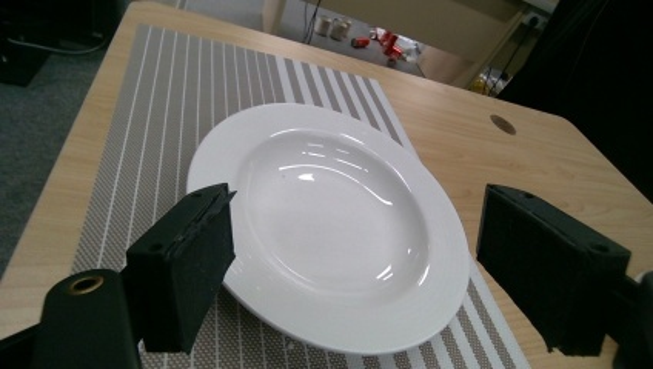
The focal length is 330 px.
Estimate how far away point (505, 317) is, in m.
0.273
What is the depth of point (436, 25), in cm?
169.9
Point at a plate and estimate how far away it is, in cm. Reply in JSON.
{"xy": [347, 272], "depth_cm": 24.3}
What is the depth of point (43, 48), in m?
1.113
